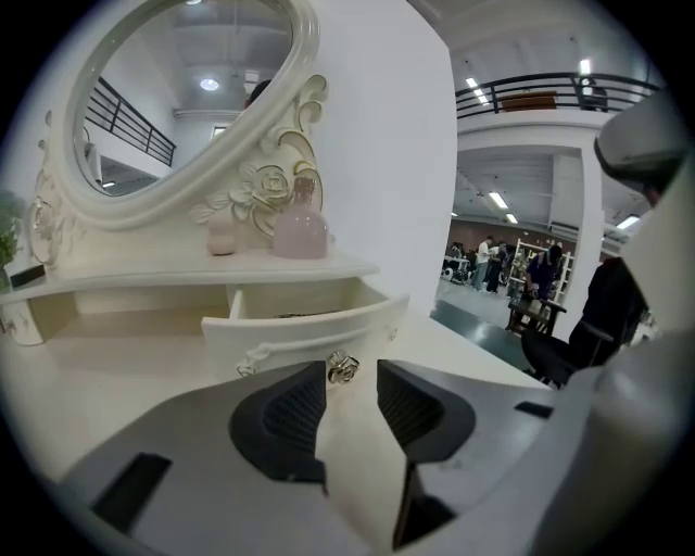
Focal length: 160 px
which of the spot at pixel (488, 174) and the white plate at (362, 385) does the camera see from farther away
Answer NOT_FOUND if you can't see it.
NOT_FOUND
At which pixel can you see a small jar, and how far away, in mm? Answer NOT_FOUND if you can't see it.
(222, 235), 171 millimeters
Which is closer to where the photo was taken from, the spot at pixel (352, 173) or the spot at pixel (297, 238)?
the spot at pixel (297, 238)
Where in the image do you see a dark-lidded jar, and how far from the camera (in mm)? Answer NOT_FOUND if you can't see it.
NOT_FOUND
